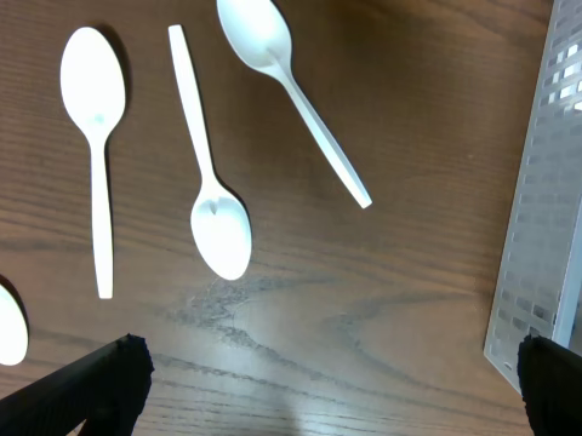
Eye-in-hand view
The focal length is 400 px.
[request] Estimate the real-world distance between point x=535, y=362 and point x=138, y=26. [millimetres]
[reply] roughly 280 mm
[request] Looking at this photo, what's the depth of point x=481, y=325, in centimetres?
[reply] roughly 27.6 cm
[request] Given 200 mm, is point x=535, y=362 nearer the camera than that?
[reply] yes
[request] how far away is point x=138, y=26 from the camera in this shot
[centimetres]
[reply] roughly 26.1 cm
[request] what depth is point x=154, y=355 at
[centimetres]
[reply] roughly 27.5 cm
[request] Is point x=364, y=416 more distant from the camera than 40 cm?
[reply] no
